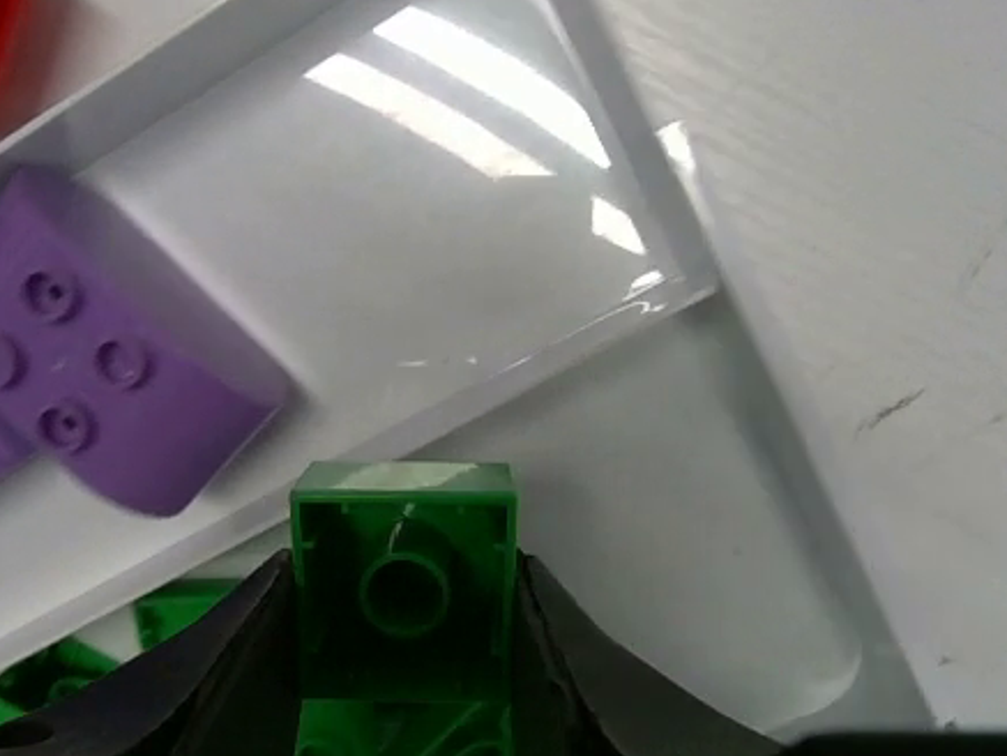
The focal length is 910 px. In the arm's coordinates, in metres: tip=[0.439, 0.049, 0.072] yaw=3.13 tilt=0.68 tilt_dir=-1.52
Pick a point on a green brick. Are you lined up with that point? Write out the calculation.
Green brick: pixel (167, 609)
Where the gripper would land if lowered vertically: (409, 572)
Offset right in the image ≈ -0.057 m
Offset up in the image ≈ -0.024 m
Image right, in the arm's axes = (cos(yaw), sin(yaw)) = (cos(3.13), sin(3.13)) = (-1.000, 0.012)
Image up, in the arm's axes = (-sin(yaw), cos(yaw)) = (-0.012, -1.000)
Move = offset right * image right + offset up * image up = -0.057 * (-1.000, 0.012) + (-0.024) * (-0.012, -1.000) = (0.057, 0.023) m
New position = tip + move = (0.439, 0.049) + (0.057, 0.023) = (0.496, 0.072) m
Length of the move = sqrt(0.057^2 + 0.023^2) = 0.061 m
Lined up (within 0.02 m)? 0.061 >= 0.02, so no
